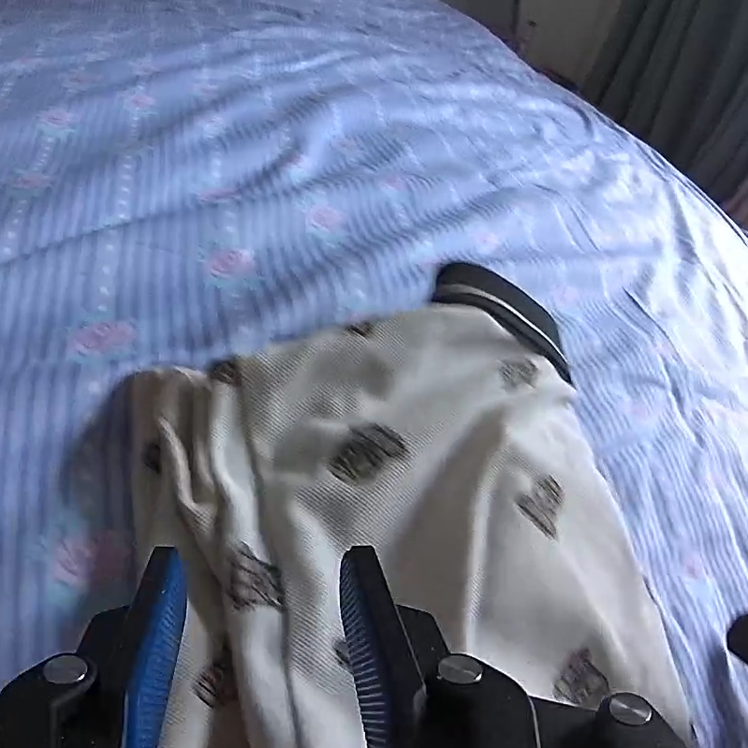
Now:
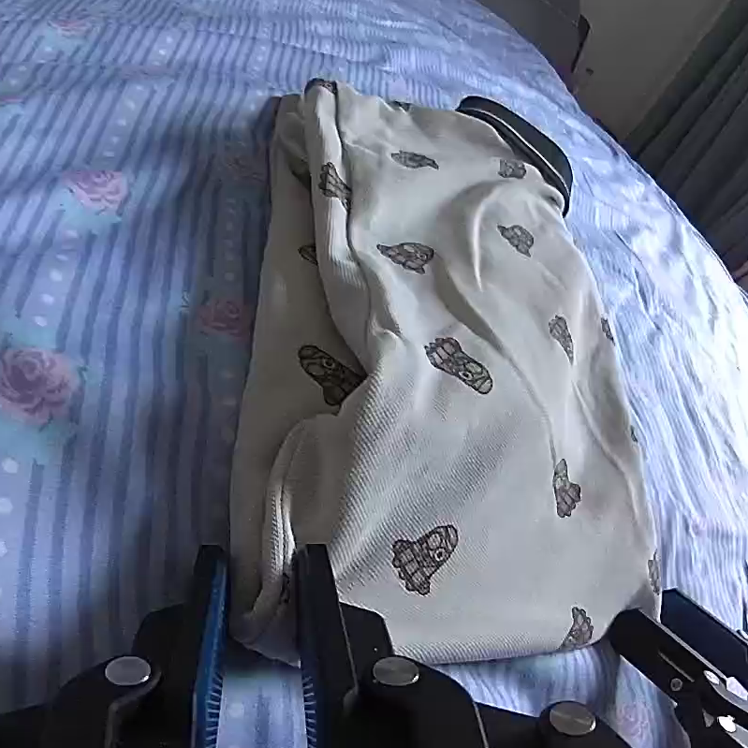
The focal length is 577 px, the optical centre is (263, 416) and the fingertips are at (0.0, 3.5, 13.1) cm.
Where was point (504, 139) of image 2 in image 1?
[500, 325]
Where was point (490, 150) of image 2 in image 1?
[484, 351]
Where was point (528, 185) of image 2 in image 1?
[542, 395]
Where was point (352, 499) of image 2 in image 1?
out of view
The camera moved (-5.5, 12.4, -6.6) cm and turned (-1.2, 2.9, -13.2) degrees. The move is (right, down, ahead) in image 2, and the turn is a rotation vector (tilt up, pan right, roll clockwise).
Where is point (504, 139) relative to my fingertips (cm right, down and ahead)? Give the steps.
In image 1: (500, 325)
Lens distortion: too large to triangulate
Depth by eye ≈ 24.6 cm
Right of the camera ≈ 12.0 cm
Down from the camera ≈ -13.8 cm
Offset = (right, down, depth) - fingertips = (12.0, -13.8, 24.6) - (0.0, 3.5, 13.1) = (12.0, -17.3, 11.5) cm
Between the fingers? no
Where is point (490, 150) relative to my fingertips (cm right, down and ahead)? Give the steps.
In image 1: (484, 351)
Lens distortion: too large to triangulate
Depth by eye ≈ 23.9 cm
Right of the camera ≈ 10.8 cm
Down from the camera ≈ -12.7 cm
Offset = (right, down, depth) - fingertips = (10.8, -12.7, 23.9) - (0.0, 3.5, 13.1) = (10.8, -16.2, 10.8) cm
Between the fingers? no
